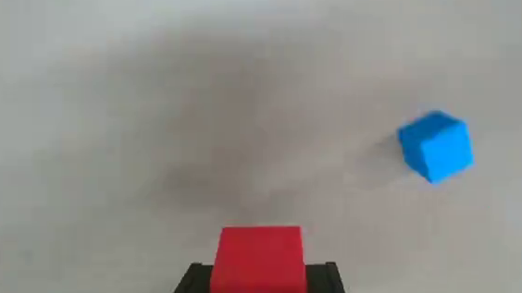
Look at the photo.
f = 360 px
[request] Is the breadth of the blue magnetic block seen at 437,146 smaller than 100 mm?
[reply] Yep
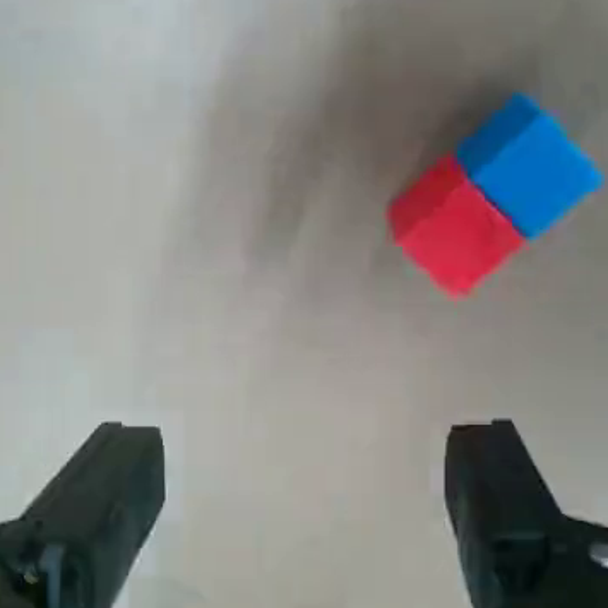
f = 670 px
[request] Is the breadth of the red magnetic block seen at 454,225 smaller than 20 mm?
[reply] Nope
